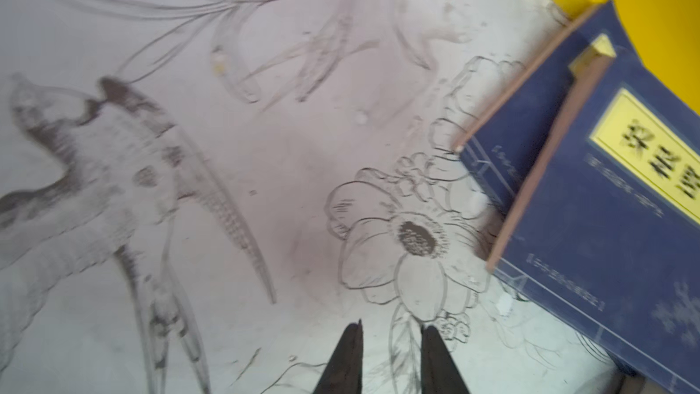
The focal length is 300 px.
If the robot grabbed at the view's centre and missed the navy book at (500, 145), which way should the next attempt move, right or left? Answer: right
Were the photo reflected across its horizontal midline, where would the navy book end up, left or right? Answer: right
